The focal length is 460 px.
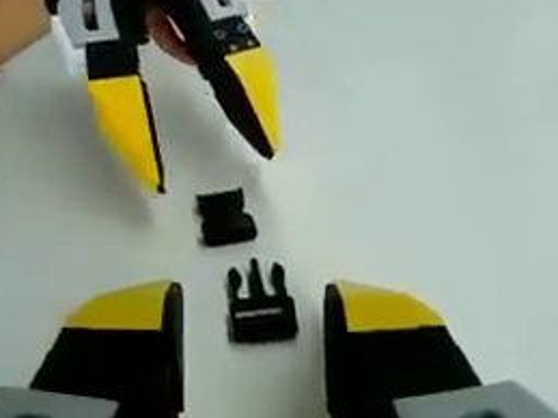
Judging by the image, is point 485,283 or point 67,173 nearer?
point 485,283

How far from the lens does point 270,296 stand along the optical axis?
0.147 m

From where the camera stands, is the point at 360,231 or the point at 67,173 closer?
the point at 360,231

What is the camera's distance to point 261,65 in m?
0.195

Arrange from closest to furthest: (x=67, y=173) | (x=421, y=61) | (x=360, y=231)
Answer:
(x=360, y=231) → (x=67, y=173) → (x=421, y=61)

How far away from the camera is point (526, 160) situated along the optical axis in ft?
0.681

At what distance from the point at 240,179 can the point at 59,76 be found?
23.0cm

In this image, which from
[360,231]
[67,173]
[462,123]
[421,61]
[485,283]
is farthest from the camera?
[421,61]

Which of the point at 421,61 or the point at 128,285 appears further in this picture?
the point at 421,61

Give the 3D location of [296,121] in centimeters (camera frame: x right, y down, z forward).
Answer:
(1.0, -4.9, 25.6)

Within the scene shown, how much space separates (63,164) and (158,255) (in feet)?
0.313

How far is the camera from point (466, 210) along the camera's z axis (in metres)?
0.182

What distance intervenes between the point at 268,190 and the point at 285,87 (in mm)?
121

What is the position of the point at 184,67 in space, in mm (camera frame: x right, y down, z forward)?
(-75, -109, 340)

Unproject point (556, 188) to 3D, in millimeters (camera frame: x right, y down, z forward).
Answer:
(130, -2, 187)

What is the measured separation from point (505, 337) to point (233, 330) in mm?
84

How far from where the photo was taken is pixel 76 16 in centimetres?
17.6

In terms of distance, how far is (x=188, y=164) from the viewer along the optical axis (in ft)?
0.728

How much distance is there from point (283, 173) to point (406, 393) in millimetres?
145

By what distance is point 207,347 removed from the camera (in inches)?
5.34

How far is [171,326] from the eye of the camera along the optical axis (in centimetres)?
10.2

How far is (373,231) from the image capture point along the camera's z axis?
176mm

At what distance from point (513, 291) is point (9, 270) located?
18.6cm
